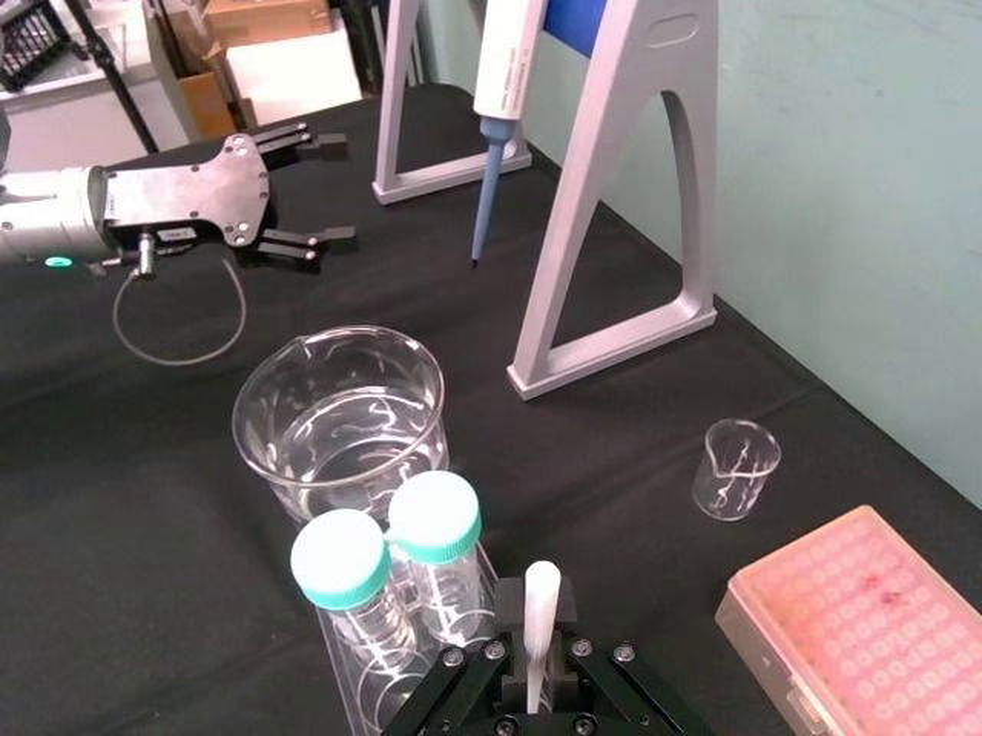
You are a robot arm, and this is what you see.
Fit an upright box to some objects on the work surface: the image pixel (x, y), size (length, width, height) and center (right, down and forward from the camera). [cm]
- small glass beaker: [740, 456], [4.2, 3.9, 4.8], [13.7, 6.0, 33.8] cm

